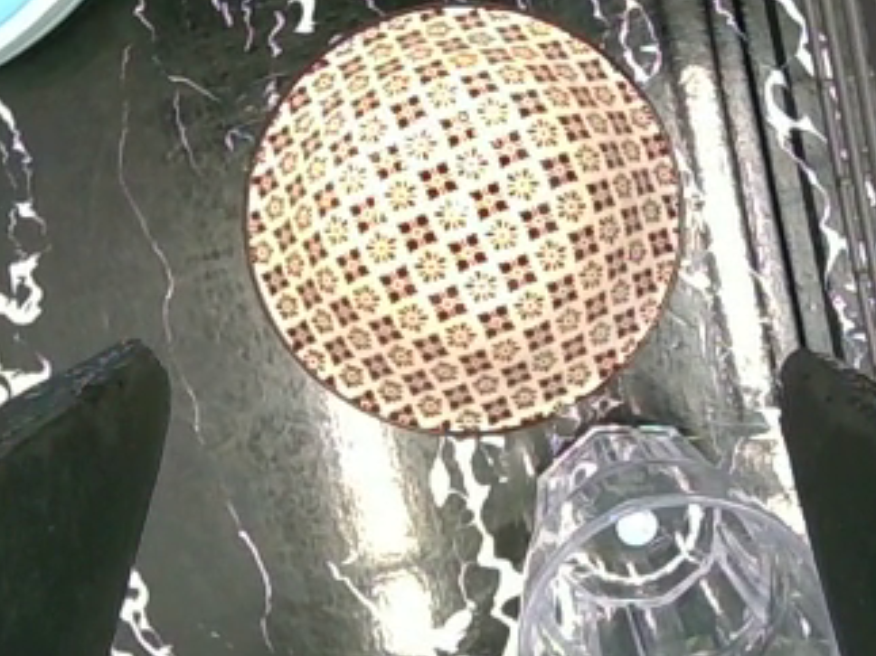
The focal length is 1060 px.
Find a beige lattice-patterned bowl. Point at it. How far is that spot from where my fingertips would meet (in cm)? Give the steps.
Where the fingertips would meet: pixel (478, 364), depth ≈ 14.9 cm
Beige lattice-patterned bowl: pixel (467, 188), depth ≈ 25.6 cm
Ahead = object depth - fingertip depth = 25.6 - 14.9 = 10.7 cm
Right of the fingertips ≈ -0.4 cm
Down from the fingertips ≈ -2.9 cm
Distance = sqrt(ahead^2 + right^2 + down^2) = sqrt(10.7^2 + (-0.4)^2 + (-2.9)^2) = 11.1 cm
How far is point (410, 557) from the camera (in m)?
0.356
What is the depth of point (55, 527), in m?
0.109
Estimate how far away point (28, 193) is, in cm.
33.7
